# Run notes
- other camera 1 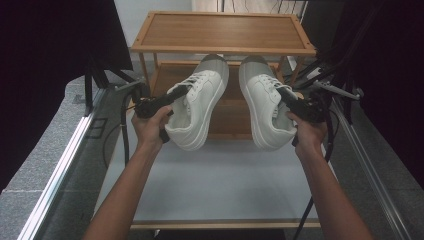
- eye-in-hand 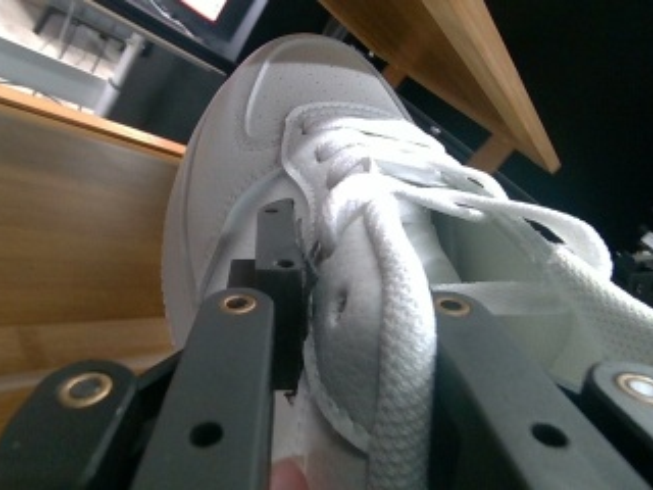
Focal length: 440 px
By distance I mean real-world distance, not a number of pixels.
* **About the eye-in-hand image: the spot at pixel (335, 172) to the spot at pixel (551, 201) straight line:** 118.6 cm
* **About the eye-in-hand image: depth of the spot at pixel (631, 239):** 108.5 cm
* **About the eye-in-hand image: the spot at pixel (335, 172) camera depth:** 12.7 cm
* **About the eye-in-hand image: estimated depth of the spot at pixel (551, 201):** 116.7 cm
